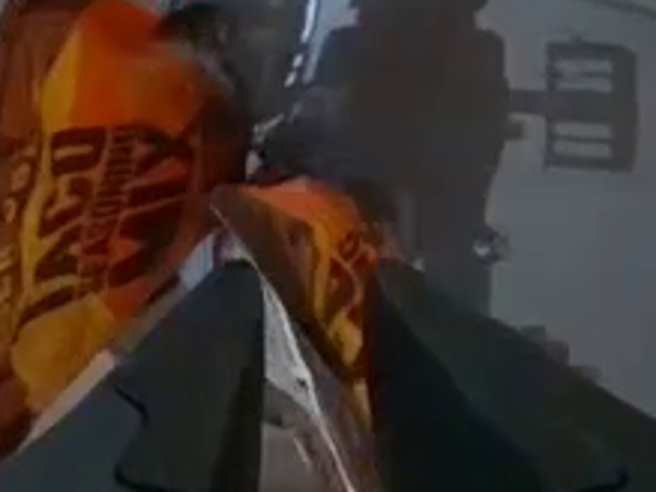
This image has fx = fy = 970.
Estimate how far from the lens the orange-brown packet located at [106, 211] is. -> It's 15.9cm away.
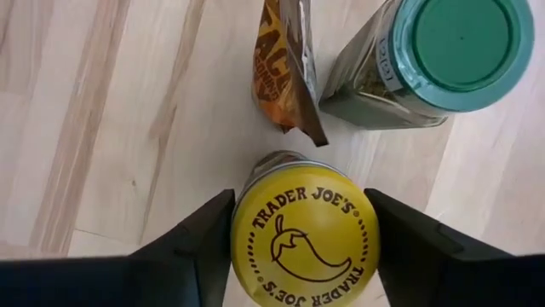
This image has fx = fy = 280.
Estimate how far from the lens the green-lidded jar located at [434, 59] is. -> It's 8.4cm away.
